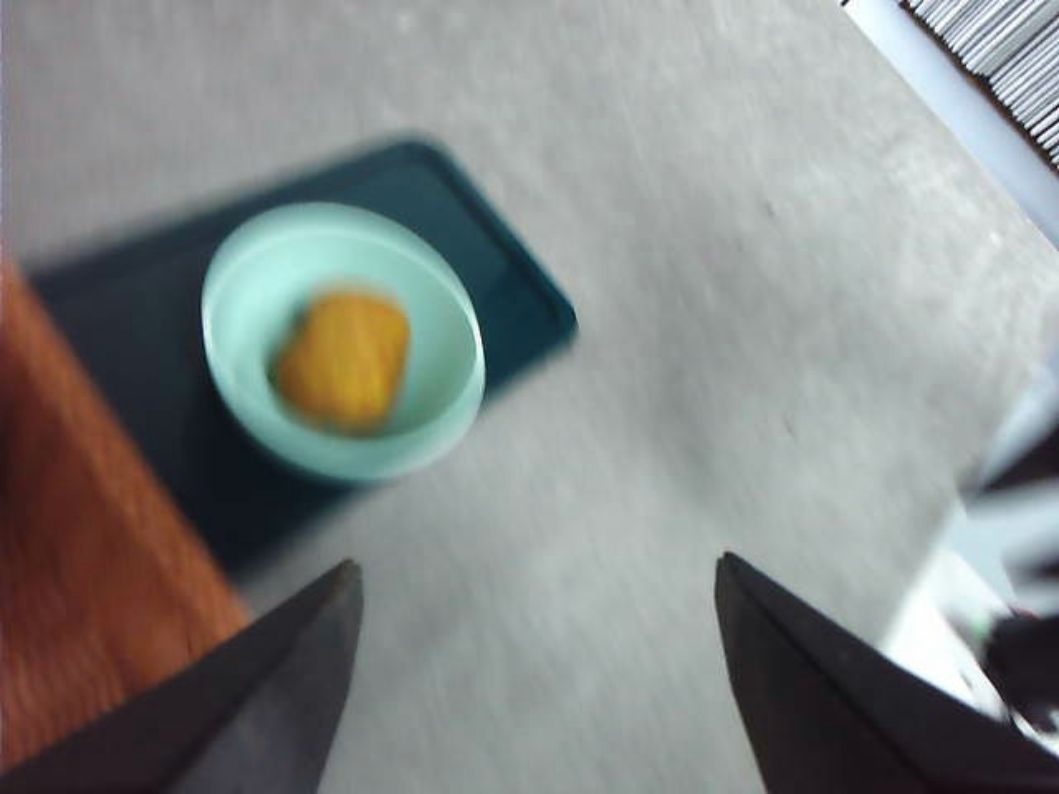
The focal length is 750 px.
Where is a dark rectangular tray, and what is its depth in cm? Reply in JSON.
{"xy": [123, 301], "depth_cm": 35.2}
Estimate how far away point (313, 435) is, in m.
0.32
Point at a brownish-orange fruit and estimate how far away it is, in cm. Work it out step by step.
Location: (340, 368)
Opposite edges: (324, 426), (360, 294)
Span in the image = sqrt((360 - 324)**2 + (426 - 294)**2) = 137 px
Real span ~ 6.8 cm
Depth = focal length * real span / span in the image = 750 * 6.8 / 137 = 37.2 cm
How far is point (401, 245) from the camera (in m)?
0.37
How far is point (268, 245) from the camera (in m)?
0.34
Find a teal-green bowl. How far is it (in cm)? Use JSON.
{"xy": [295, 252], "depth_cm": 35.9}
